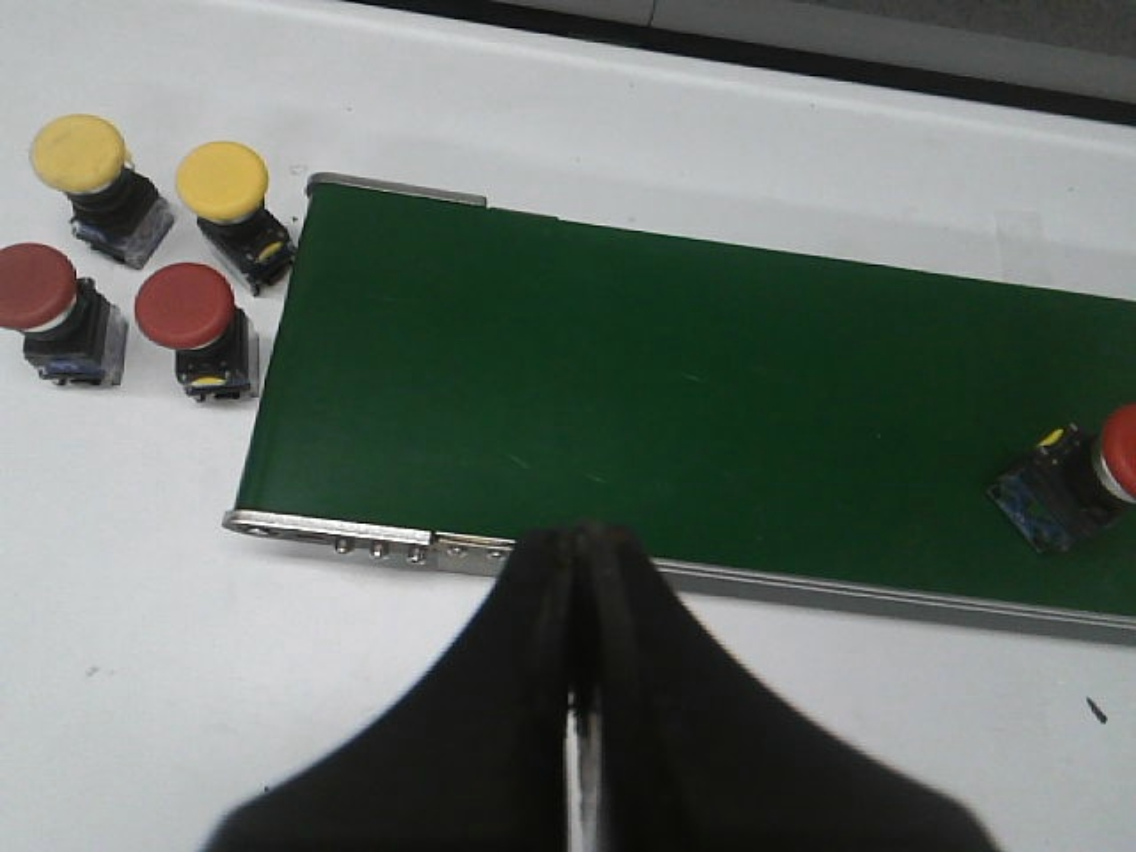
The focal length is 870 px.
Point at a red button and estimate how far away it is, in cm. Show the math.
Position in the image: (183, 306)
Opposite edges: (185, 263), (185, 348)
Span in pixels = 348 - 263 = 85 px
Real span ≈ 3.6 cm
Depth = focal length × real span / span in pixels = 870 × 3.6 / 85 = 36.8 cm
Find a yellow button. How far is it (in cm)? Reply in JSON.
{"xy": [222, 176], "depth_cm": 37.5}
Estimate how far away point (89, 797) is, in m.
0.354
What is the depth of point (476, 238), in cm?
38.7
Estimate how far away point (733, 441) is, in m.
0.366
